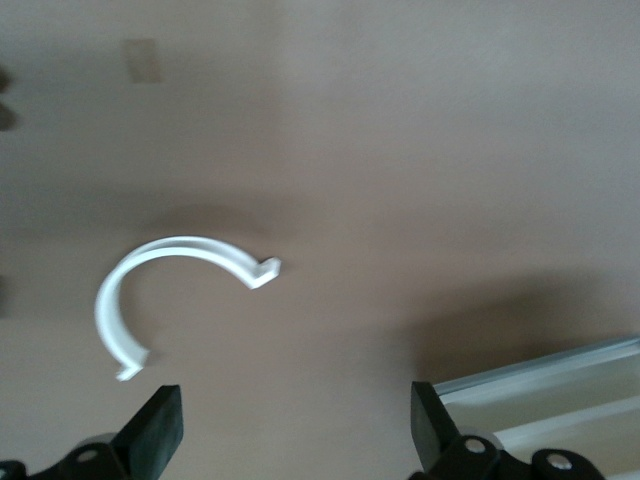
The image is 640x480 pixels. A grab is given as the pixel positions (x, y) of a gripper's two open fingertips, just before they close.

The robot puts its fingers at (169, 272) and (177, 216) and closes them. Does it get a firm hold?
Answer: Yes

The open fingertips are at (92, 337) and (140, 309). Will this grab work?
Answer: Yes

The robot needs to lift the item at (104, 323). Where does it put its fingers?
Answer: [[119, 245], [146, 269]]

